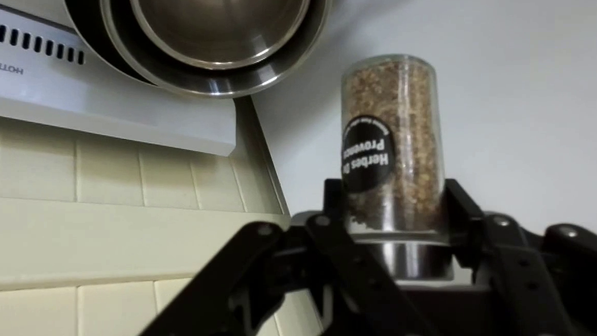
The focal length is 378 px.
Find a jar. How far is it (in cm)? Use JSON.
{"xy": [397, 129], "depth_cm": 14.7}
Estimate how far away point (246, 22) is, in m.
0.45
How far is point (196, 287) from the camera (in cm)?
9.3
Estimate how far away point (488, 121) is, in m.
0.43
